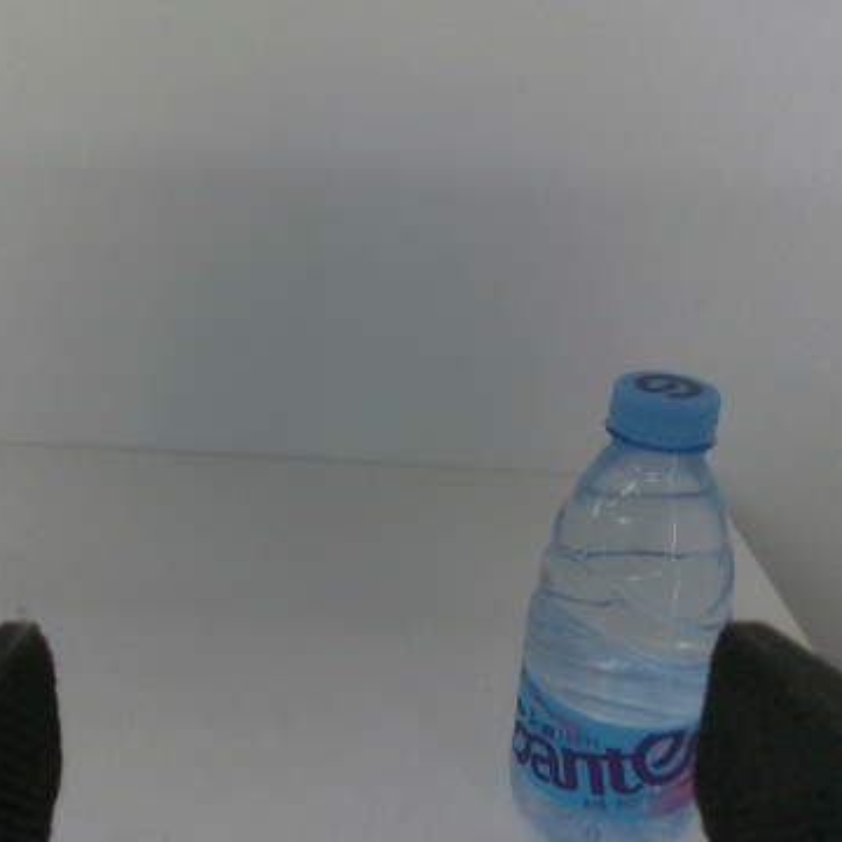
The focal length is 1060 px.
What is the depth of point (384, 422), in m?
0.645
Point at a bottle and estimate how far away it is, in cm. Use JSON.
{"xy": [630, 609], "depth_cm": 32.6}
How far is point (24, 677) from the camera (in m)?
0.106
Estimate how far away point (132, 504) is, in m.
0.589
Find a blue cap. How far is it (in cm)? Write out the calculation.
Position in the image: (665, 405)
Endpoints: (612, 402), (715, 420)
Span in the image = √((715 − 612)² + (420 − 402)²) = 105 px
True span ≈ 3.0 cm
Depth = focal length × true span ÷ span in the image = 1060 × 3.0 ÷ 105 = 30.3 cm
